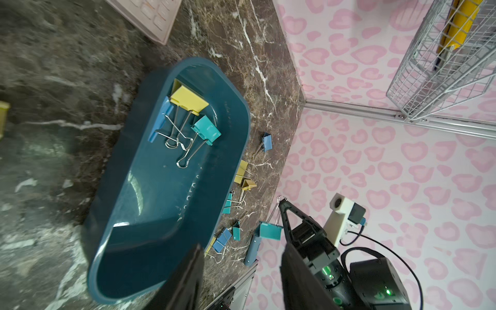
Is the yellow clip at (185, 98) less than 15 centimeters from the gripper's fingertips?

no

What's the camera's distance to the dark teal storage box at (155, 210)? Give it in cm. Leave out the unit.

25.0

Whether the dark teal storage box is to the gripper's right.

no

